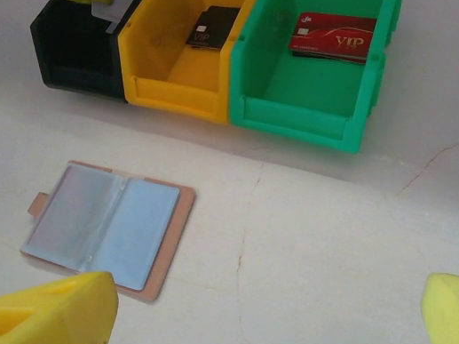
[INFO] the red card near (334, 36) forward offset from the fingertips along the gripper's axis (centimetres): 31.5
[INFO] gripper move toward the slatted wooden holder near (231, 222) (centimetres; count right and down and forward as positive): Can't see any slatted wooden holder.
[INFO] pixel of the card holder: (106, 225)
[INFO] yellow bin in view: YES.
